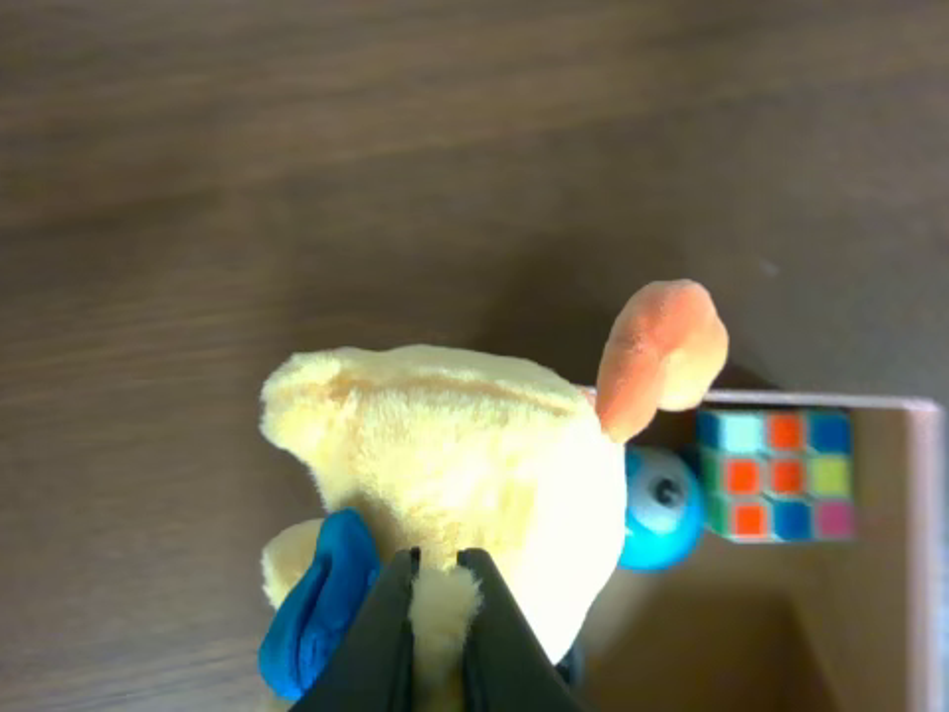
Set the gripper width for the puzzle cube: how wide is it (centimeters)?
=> 6.2 cm.
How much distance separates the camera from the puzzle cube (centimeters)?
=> 28.2 cm.
